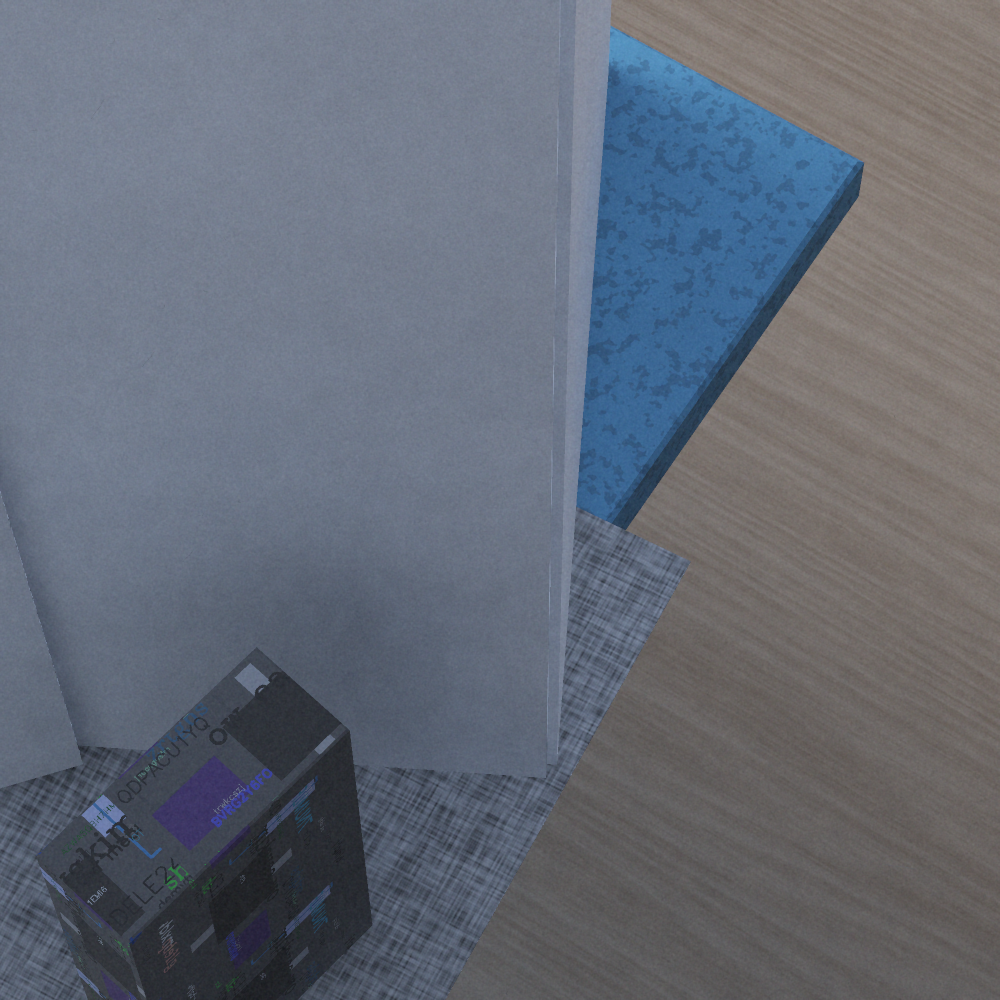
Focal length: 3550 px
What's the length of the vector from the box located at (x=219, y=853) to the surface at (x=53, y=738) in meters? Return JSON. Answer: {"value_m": 0.19}
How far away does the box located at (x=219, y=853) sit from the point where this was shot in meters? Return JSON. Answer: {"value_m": 1.05}
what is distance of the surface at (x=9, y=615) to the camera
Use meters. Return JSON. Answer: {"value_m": 1.12}
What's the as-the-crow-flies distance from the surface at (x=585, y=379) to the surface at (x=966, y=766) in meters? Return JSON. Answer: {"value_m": 0.66}
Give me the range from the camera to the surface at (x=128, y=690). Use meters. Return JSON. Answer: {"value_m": 1.20}
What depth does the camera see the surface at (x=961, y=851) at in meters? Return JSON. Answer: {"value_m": 1.89}
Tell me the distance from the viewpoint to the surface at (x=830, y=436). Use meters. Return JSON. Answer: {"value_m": 2.00}
